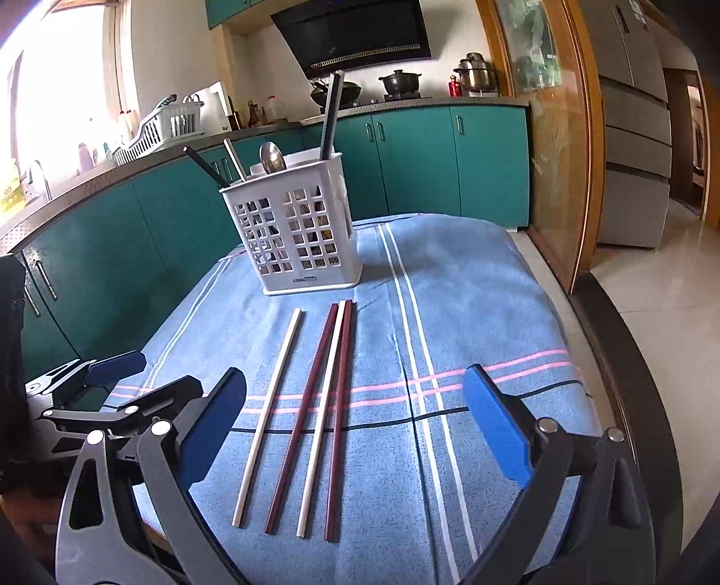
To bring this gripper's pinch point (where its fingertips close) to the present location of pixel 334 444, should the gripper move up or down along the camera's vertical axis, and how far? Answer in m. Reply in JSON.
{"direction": "down", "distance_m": 0.072}

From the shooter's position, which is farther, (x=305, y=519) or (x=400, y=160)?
(x=400, y=160)

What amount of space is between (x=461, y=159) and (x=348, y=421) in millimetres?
1468

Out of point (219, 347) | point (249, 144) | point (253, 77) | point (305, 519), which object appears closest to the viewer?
point (305, 519)

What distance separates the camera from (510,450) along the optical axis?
2.64 inches

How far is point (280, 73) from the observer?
1.56 meters

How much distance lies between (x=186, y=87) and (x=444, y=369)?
187.2 centimetres

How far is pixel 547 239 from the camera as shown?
114.0cm

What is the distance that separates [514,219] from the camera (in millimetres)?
1389

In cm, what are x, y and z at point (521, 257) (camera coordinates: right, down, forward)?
(23.2, -4.9, 33.8)

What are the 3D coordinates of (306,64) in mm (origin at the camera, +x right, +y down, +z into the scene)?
(-349, -1590, 1428)

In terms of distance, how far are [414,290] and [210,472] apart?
0.28m

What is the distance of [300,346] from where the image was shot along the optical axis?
27.7 cm

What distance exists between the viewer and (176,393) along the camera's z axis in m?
0.12

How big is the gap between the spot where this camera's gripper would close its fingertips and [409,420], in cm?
8.8

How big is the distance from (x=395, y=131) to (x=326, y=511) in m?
1.53

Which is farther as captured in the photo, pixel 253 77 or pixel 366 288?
pixel 253 77

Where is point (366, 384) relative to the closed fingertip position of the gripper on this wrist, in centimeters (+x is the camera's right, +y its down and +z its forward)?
(0.8, 4.0, 9.2)

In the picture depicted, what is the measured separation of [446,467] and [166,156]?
915 millimetres

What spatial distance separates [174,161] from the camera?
2.109 feet

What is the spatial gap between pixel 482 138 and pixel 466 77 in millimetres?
550

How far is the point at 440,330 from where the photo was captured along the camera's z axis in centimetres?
25.4

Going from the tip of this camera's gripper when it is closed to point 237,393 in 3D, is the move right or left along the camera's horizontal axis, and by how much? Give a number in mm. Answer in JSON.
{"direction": "left", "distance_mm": 50}

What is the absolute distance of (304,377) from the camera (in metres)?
0.24

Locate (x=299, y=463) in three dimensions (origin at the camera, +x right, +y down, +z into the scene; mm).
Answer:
(-41, 123, 170)

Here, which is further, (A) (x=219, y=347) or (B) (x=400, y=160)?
(B) (x=400, y=160)

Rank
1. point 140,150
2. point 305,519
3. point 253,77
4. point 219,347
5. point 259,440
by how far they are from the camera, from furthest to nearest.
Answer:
point 253,77 > point 140,150 > point 219,347 > point 259,440 > point 305,519
